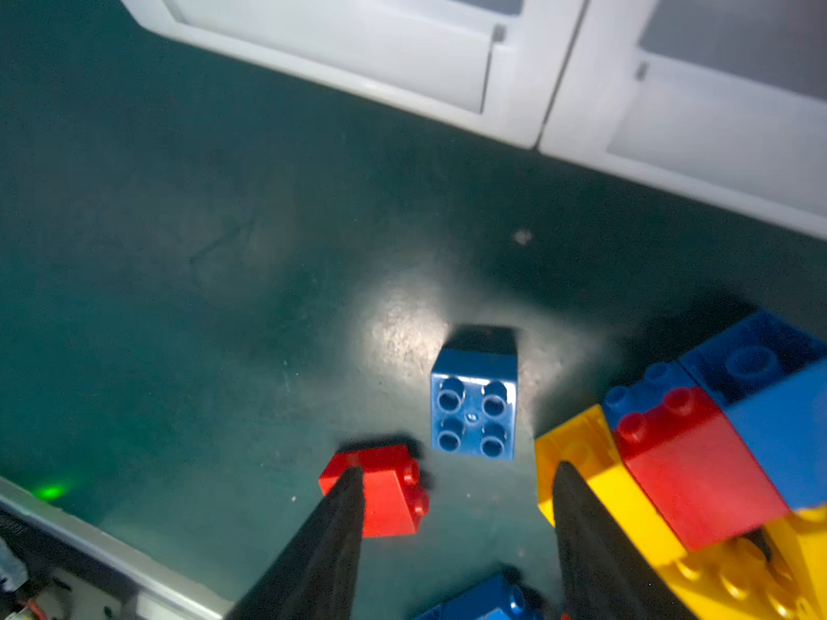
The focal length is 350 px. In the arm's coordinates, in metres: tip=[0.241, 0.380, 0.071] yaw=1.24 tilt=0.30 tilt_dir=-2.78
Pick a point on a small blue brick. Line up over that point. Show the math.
Small blue brick: pixel (473, 411)
Where the gripper would land: (463, 414)
Error right in the image: about 0.003 m
Error up in the image: about 0.002 m
Image right, in the arm's axes = (cos(yaw), sin(yaw)) = (cos(1.24), sin(1.24)) = (0.325, 0.946)
Image up, in the arm's axes = (-sin(yaw), cos(yaw)) = (-0.946, 0.325)
Move = error right * image right + error up * image up = 0.003 * (0.325, 0.946) + 0.002 * (-0.946, 0.325) = (-0.001, 0.003) m
Target = tip + move = (0.241, 0.380) + (-0.001, 0.003) = (0.240, 0.383) m
Length of the move = sqrt((-0.001)^2 + 0.003^2) = 0.003 m
Already lined up (within 0.02 m)? 0.003 < 0.02, so yes
